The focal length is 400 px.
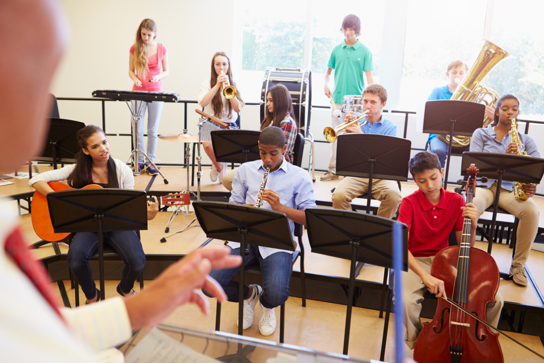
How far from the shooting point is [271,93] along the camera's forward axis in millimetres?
3963

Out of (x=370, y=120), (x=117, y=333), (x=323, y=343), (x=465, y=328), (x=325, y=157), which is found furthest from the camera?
(x=325, y=157)

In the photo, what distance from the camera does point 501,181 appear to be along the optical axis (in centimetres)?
302

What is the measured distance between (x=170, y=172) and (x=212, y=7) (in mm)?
3075

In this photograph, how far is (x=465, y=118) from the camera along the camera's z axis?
3.62 metres

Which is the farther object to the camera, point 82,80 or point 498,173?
point 82,80

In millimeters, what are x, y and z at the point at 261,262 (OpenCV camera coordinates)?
(-70, 556, 2756)

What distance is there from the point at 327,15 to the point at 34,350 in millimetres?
7127

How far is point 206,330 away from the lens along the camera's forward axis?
2.45 feet

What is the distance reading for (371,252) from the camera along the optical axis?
2211 mm

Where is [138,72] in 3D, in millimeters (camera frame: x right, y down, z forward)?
(-1636, -1336, 4941)

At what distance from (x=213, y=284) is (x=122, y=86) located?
7.07 metres

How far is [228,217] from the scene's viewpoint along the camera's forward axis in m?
2.33

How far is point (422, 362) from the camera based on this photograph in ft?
7.65

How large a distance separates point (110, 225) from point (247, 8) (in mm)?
5554

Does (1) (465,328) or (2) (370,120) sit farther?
(2) (370,120)

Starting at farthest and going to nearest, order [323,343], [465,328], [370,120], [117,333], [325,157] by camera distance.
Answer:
[325,157] > [370,120] > [323,343] > [465,328] > [117,333]

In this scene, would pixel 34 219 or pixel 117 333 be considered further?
pixel 34 219

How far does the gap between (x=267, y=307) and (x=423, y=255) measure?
3.71 ft

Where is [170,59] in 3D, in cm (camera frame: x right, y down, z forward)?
(-174, -210, 695)

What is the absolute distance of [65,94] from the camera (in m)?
7.22

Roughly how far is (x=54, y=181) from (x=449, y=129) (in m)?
3.38

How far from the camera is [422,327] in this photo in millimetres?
2379
